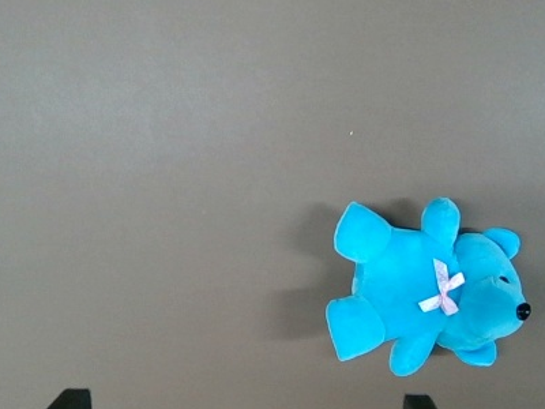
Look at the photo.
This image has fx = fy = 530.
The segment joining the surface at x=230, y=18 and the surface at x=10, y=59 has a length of 9 inches.
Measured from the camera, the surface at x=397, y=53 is 20 inches away.
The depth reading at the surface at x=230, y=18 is 21 inches.
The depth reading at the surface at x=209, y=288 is 22 inches.
